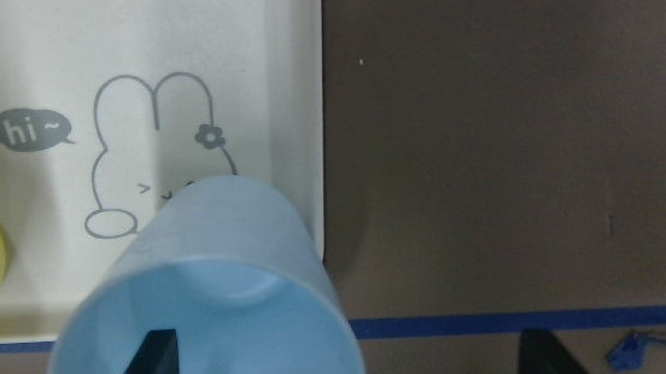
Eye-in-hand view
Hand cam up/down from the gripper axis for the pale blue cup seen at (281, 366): down
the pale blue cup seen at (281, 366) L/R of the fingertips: left
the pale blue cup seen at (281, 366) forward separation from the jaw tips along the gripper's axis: 19 millimetres
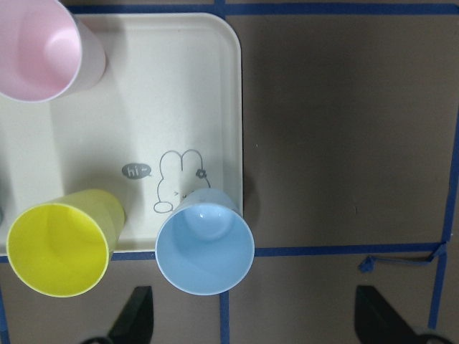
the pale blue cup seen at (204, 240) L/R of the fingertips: left
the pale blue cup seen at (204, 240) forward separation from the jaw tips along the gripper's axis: 177 millimetres
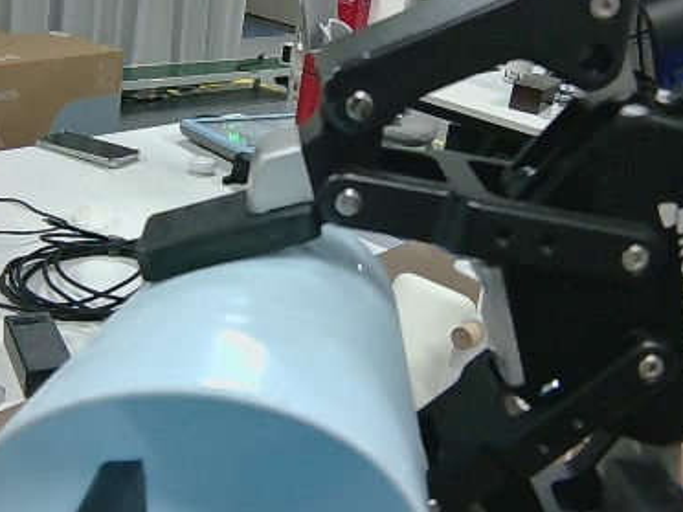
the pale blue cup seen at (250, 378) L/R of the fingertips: left
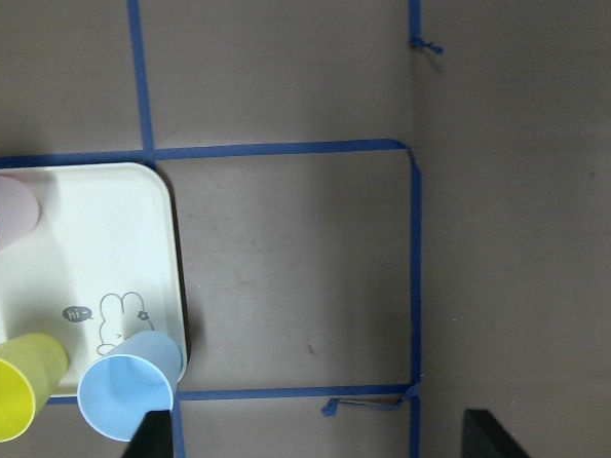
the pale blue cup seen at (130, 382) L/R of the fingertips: left
